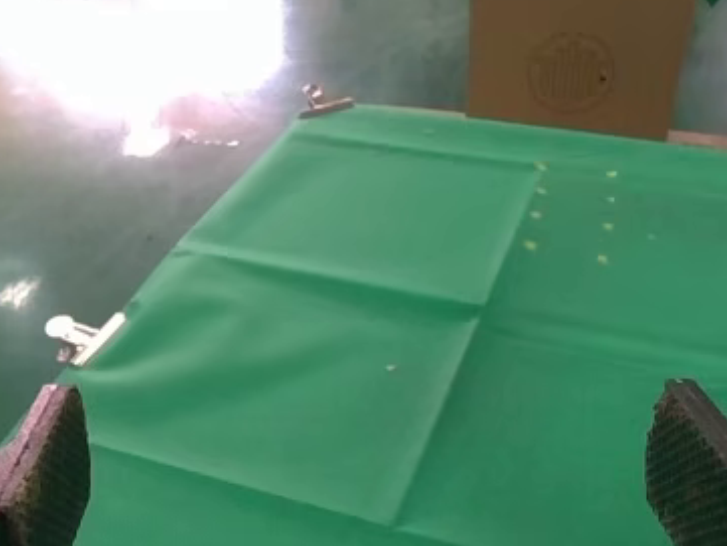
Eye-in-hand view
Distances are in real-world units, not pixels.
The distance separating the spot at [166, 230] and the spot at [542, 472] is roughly 147.8 centimetres.
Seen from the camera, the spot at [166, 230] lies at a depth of 198.3 centimetres.
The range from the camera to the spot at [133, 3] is 297.0 centimetres.
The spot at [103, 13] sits 289.5 centimetres from the camera.
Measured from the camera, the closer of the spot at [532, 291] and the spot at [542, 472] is the spot at [542, 472].
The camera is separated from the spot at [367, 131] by 103.3 centimetres.
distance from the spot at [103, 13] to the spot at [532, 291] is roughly 246.6 centimetres
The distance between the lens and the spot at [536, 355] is 74.3 centimetres.
